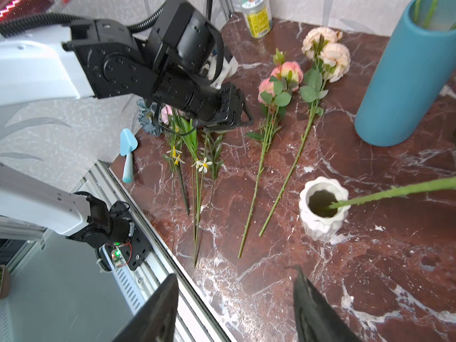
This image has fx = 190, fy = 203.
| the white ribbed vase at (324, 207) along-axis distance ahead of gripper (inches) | 5.7 |
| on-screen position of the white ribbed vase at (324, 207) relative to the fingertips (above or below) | above |
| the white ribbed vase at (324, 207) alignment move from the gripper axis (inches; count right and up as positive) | (+4.5, -2.4) |
